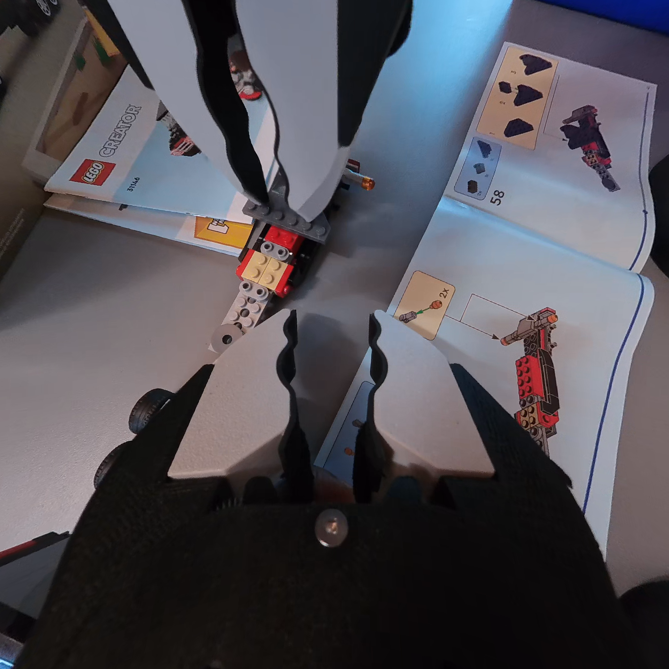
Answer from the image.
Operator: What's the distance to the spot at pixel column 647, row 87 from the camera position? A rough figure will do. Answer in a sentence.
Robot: Relative to the camera, the spot at pixel column 647, row 87 sits at a depth of 23cm.
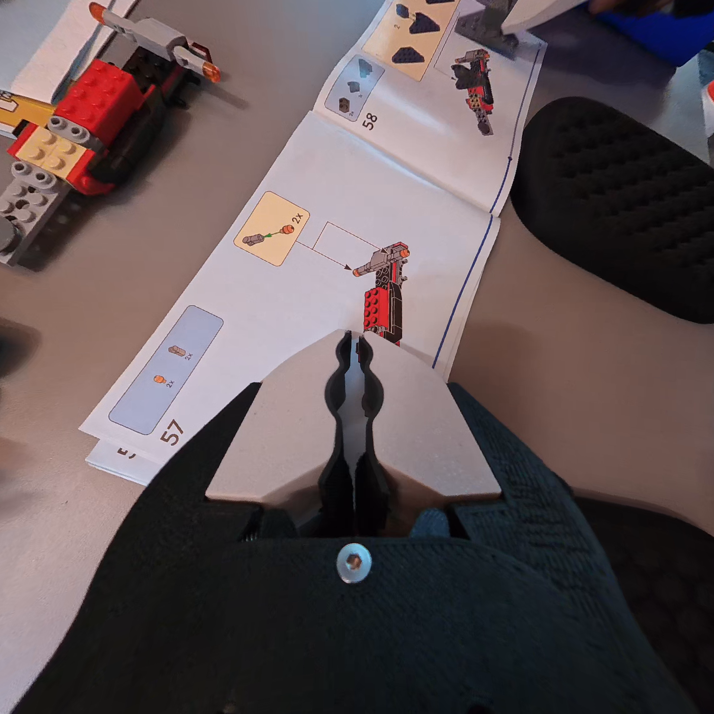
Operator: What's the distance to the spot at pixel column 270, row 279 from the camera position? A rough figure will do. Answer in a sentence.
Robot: Relative to the camera, the spot at pixel column 270, row 279 sits at a depth of 15cm.
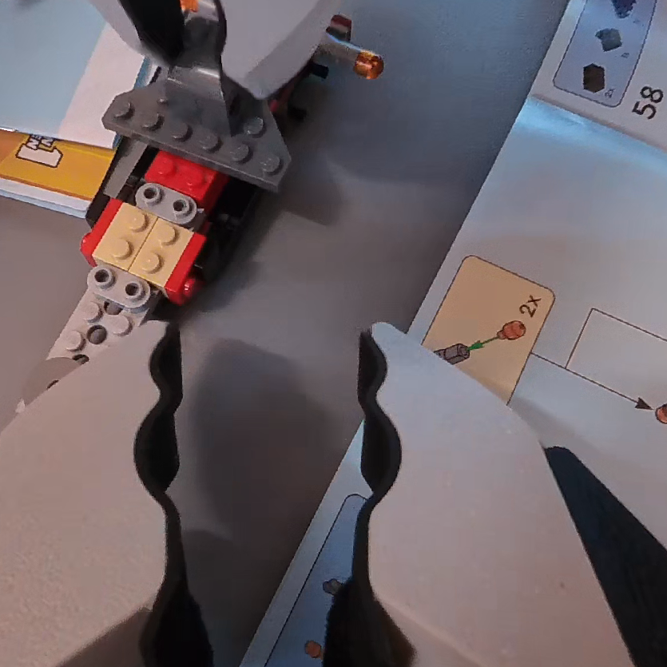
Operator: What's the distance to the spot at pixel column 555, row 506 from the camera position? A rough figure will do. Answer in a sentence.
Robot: Relative to the camera, the spot at pixel column 555, row 506 sits at a depth of 8cm.
